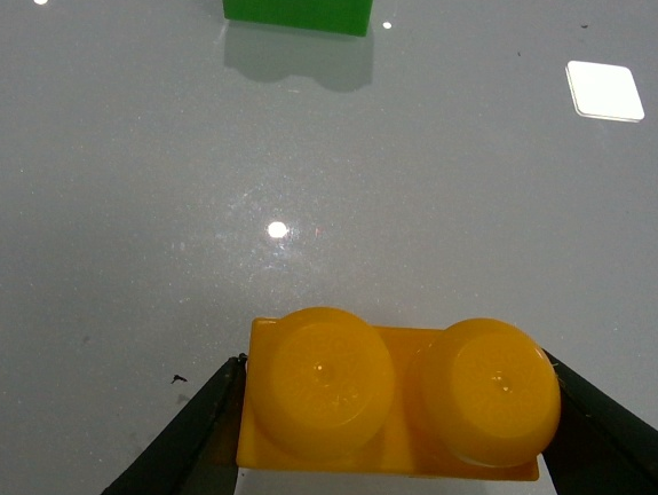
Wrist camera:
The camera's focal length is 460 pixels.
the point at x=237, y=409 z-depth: 0.091m
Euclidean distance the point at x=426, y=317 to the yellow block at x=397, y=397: 0.065m
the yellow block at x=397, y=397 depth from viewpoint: 0.086m
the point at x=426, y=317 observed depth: 0.149m
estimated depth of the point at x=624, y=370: 0.148m
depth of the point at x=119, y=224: 0.154m
